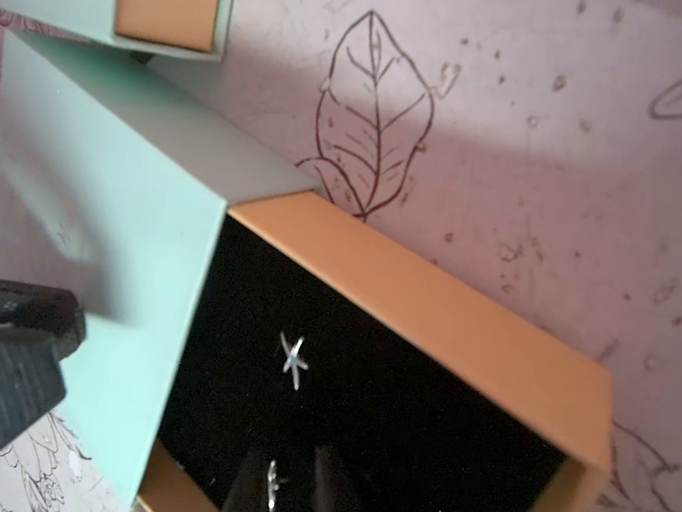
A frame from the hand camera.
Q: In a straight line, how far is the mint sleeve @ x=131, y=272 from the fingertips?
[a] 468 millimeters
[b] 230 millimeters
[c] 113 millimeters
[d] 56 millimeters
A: d
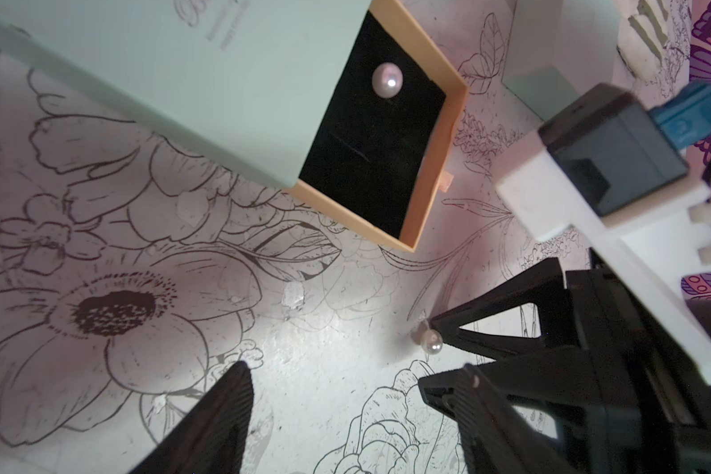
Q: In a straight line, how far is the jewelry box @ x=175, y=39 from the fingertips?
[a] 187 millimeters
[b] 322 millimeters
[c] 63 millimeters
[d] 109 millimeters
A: d
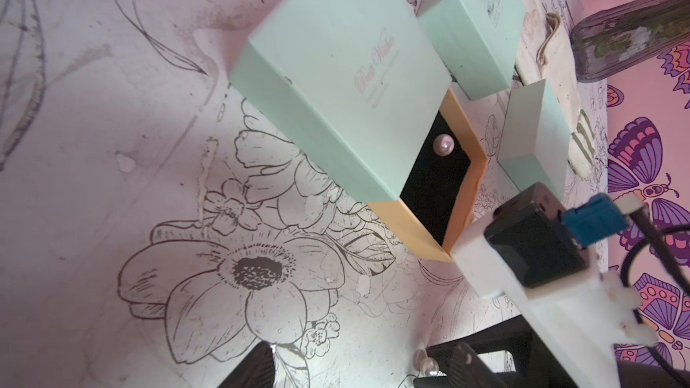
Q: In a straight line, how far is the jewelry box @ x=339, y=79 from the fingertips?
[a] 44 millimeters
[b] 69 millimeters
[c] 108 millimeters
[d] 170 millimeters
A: c
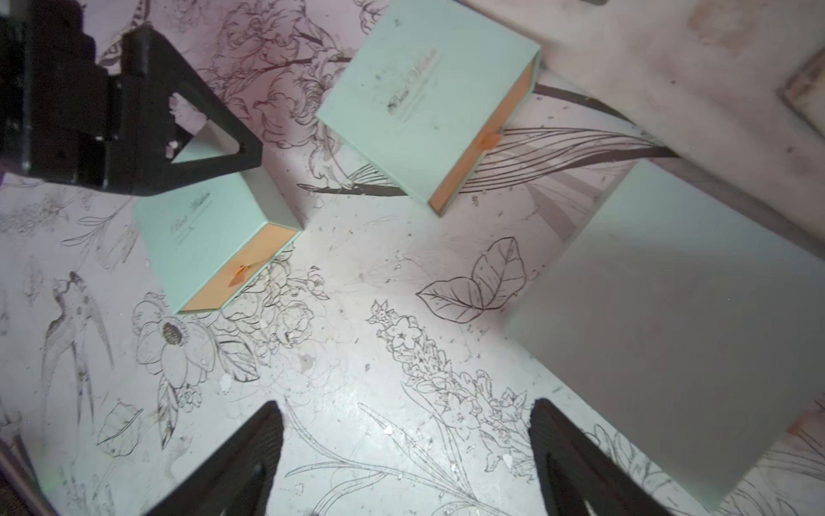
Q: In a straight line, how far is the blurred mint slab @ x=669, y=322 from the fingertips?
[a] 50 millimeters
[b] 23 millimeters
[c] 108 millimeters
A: c
